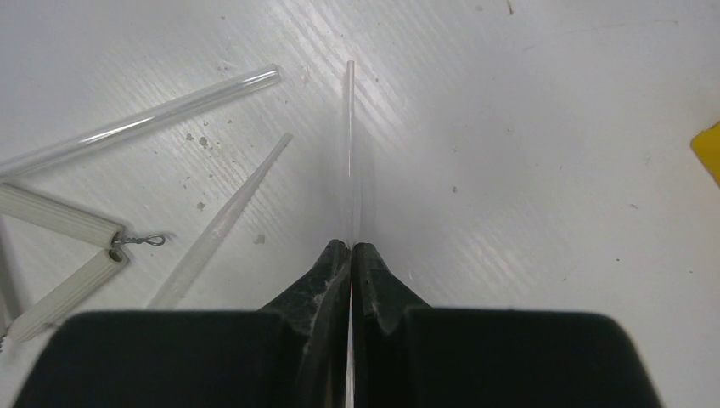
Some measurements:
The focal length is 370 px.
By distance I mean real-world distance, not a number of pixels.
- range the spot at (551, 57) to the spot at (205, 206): 160 mm
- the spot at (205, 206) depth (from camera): 155 mm
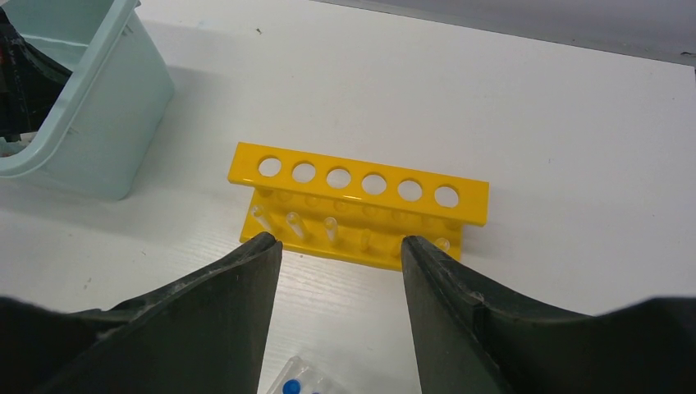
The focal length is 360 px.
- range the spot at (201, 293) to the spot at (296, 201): 306 mm
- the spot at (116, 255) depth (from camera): 383 mm
